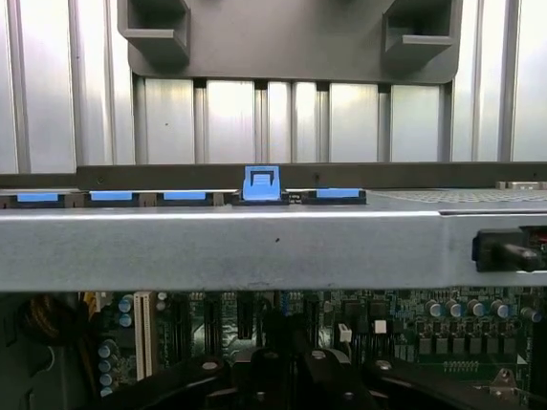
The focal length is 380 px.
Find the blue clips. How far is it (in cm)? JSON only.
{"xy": [263, 184], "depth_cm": 11.3}
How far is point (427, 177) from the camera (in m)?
0.228
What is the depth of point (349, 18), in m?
0.236
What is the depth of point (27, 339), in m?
0.184
